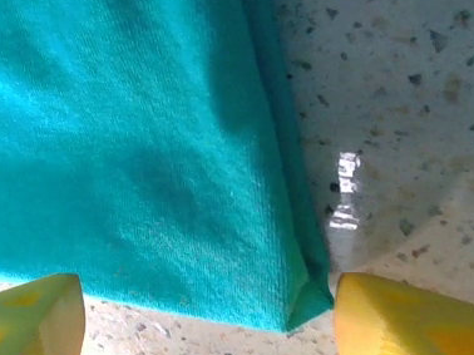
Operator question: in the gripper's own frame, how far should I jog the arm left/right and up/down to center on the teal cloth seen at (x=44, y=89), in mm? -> 34 mm to the left / 32 mm up.
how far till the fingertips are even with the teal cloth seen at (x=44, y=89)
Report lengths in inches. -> 1.0 in.
